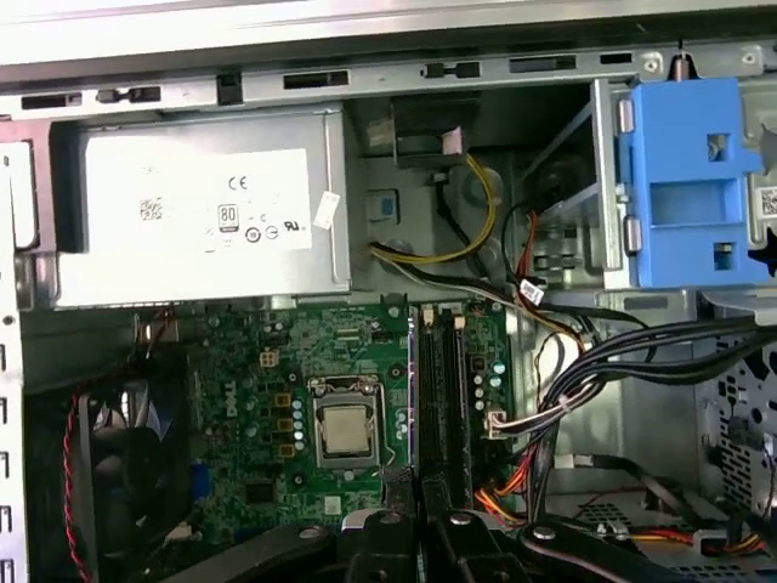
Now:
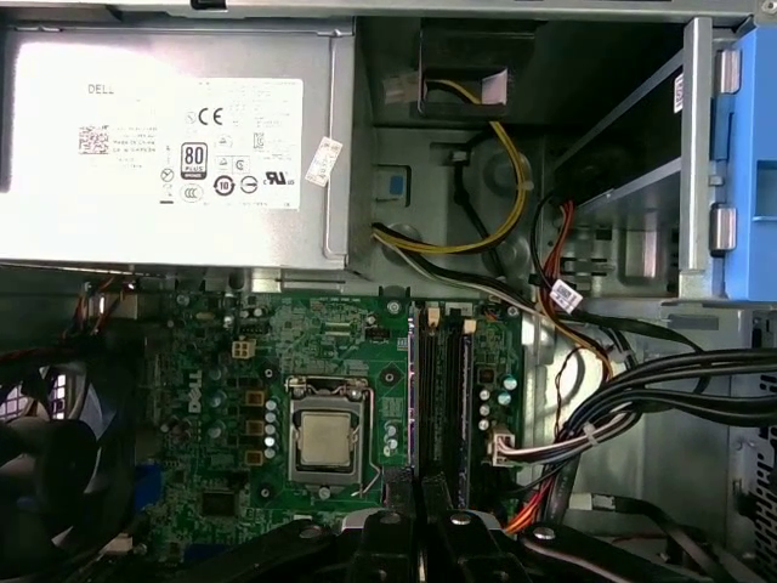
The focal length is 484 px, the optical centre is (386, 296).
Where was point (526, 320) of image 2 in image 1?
[509, 312]
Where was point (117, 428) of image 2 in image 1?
[173, 433]
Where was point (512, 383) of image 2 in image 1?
[501, 367]
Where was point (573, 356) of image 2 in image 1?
[552, 340]
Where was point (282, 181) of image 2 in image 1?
[296, 228]
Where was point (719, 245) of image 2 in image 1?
[631, 247]
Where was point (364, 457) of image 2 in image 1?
[380, 442]
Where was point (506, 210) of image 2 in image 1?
[482, 221]
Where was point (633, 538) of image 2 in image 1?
[616, 492]
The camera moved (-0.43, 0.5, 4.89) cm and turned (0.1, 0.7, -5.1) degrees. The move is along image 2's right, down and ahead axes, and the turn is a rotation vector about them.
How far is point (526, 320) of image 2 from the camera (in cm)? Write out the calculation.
In image 1: (509, 312)
Lens distortion: small
With the camera's turn undone = (509, 312) rotated by (-0.1, -0.7, 5.1) degrees = (501, 323)
Disparity in x = 501 - 526 = -25 px
Pixels from centre = 501 - 386 = 115 px
Depth = (focal length · move right - pixels from centre · move ahead) / disparity = (484 · (-0.43) - 115 · 4.89) / (-25) = (-208.12 - 562.35) / (-25) = -770.47 / (-25) = 30.8 cm
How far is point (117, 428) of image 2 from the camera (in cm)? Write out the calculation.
In image 1: (173, 433)
Lens distortion: small
With the camera's turn undone = (173, 433) rotated by (-0.1, -0.7, 5.1) degrees = (154, 415)
Disparity in x = 154 - 117 = 37 px
Pixels from centre = 154 - 386 = -232 px
Depth = (focal length · move right - pixels from centre · move ahead) / disparity = (484 · (-0.43) - (-232) · 4.89) / 37 = (-208.12 - (-1134.48)) / 37 = 926.36 / 37 = 25.0 cm
